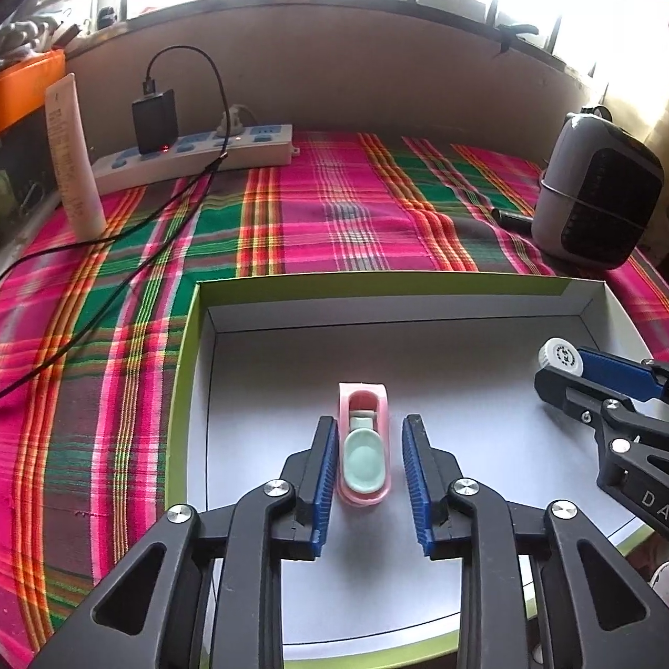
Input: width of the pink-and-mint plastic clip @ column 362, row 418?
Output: Close to 1.7 centimetres.
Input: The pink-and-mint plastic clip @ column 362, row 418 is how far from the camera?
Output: About 11.5 centimetres from the camera.
